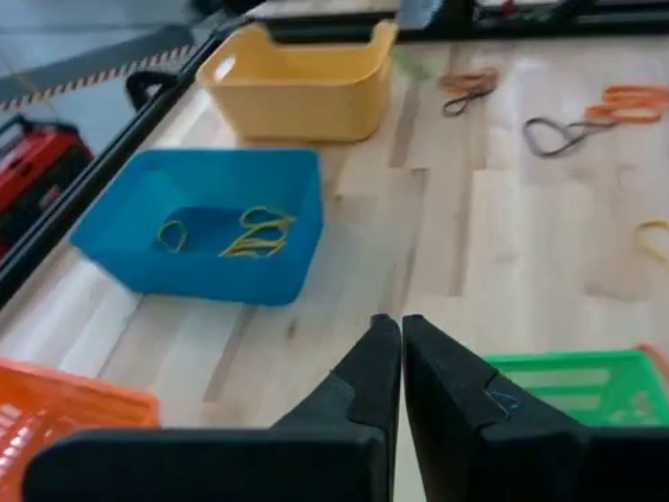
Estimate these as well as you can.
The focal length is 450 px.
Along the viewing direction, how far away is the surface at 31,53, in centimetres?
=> About 319.3 centimetres
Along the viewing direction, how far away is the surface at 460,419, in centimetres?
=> About 6.2 centimetres
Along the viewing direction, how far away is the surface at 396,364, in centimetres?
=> About 7.8 centimetres
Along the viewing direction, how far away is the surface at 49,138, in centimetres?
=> About 158.1 centimetres
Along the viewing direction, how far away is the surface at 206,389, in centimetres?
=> About 33.1 centimetres
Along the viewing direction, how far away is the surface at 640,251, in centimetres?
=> About 34.2 centimetres
